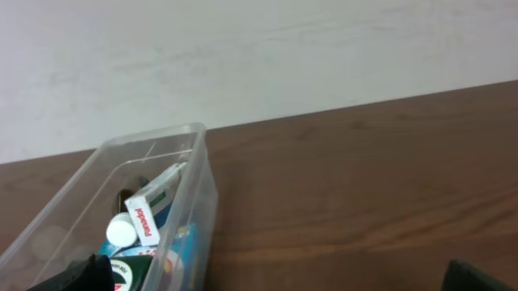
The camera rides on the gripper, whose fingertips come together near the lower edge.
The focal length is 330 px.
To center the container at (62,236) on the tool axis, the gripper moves 20 centimetres to the left and 12 centimetres down.
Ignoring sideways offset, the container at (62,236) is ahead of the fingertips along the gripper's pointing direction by 17 centimetres.
